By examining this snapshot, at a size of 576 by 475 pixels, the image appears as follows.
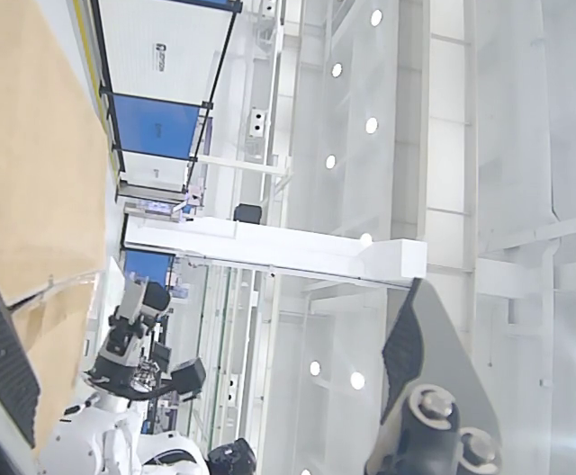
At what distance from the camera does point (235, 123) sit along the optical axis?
6.729 m

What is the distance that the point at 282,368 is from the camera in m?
6.771

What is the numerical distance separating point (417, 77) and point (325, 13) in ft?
7.387

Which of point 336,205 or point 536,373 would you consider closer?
point 536,373

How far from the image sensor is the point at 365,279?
5843 mm

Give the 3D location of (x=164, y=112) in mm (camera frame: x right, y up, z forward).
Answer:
(-1162, 1206, 4028)

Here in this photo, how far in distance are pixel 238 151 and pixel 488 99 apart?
3.304m

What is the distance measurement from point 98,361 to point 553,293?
504.0cm

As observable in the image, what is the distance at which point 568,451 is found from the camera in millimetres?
4342

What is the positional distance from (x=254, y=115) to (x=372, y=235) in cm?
257.4

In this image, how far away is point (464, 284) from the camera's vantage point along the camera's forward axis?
5429 millimetres

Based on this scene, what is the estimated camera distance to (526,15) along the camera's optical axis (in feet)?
16.502

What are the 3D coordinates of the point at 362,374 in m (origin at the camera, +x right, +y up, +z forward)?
(0.985, -1.850, 5.997)

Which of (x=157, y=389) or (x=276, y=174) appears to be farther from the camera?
(x=276, y=174)

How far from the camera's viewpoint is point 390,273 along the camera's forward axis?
219.29 inches

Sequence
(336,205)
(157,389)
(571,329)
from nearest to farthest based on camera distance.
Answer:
(157,389), (571,329), (336,205)

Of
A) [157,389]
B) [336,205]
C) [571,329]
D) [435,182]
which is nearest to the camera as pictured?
[157,389]

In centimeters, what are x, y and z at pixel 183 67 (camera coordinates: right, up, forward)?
(-85.7, 141.3, 353.8)

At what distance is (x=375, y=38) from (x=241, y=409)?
18.939ft

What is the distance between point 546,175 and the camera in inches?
187.90

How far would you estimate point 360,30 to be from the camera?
671.8cm

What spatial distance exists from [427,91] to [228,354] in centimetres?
459.6
